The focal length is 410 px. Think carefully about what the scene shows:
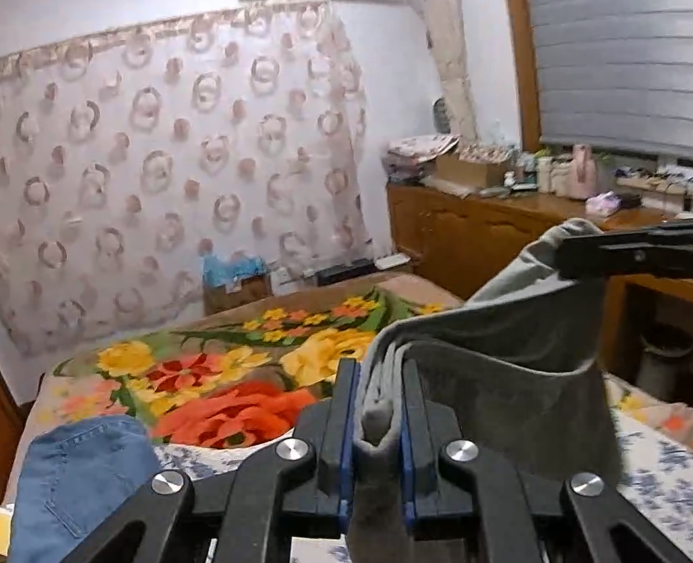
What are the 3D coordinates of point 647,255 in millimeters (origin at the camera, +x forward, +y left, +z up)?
(120, -110, 9)

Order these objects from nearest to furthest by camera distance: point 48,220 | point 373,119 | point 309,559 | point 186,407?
point 309,559 → point 186,407 → point 48,220 → point 373,119

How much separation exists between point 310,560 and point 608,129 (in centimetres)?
192.3

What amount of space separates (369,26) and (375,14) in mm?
92

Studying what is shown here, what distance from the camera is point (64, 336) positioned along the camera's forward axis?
1.782 m

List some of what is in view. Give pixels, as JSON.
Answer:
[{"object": "grey pants", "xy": [493, 357]}]

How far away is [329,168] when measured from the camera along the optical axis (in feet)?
7.174

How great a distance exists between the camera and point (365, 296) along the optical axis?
150.2cm

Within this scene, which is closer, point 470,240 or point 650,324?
point 650,324

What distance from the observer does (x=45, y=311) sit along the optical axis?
66.93 inches

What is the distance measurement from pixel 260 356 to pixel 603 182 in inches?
59.94

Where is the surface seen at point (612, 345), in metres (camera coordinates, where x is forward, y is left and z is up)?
(1.299, -1.007, -0.250)

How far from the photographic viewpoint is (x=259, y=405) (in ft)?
3.132

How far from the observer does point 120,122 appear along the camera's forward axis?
1662mm

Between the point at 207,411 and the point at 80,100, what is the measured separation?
1632mm

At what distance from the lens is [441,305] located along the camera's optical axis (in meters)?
1.374

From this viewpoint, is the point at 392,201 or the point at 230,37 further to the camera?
the point at 392,201

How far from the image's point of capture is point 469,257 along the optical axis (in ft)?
6.324
